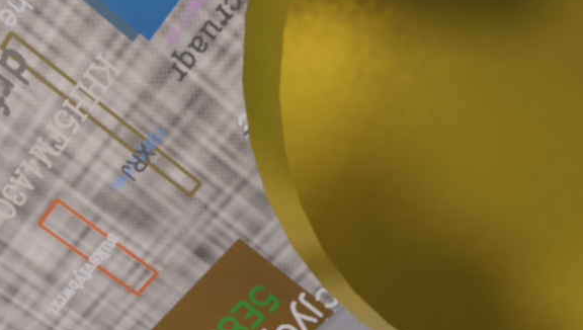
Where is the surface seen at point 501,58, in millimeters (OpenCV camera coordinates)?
(16, -8, 40)

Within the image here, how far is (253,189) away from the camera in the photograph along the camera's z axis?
0.18m

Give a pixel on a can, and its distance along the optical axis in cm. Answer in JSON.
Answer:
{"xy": [525, 147], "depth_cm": 4.2}

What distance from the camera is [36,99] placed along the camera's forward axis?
182 millimetres

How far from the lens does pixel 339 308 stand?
0.19 meters

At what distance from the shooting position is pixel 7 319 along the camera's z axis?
217 mm

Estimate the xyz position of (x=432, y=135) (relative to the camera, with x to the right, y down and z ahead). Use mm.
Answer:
(12, -2, 42)

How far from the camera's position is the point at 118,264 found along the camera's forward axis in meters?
0.20

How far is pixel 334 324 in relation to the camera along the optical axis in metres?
0.20

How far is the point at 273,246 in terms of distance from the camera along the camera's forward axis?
0.19 meters

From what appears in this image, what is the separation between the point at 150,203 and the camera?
190mm
